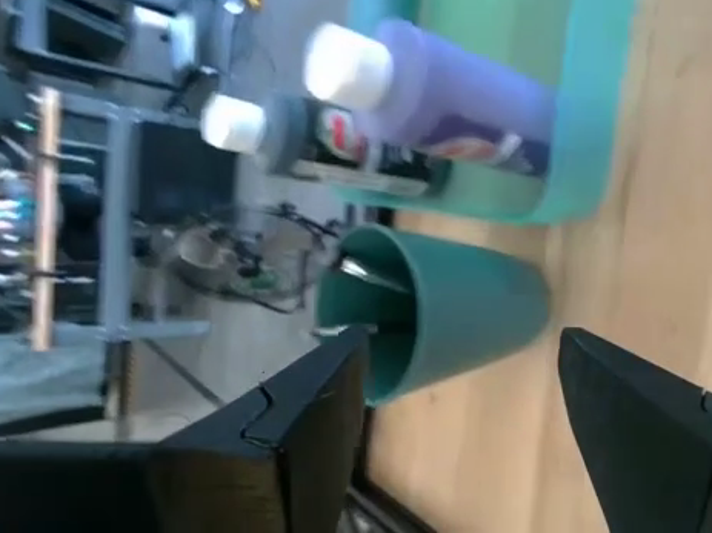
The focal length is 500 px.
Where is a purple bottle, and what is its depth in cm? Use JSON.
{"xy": [440, 102], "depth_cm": 19.9}
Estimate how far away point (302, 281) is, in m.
1.952
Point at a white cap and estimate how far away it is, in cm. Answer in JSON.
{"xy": [348, 65], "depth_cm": 18.3}
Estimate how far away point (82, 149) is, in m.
2.457
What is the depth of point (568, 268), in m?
0.294
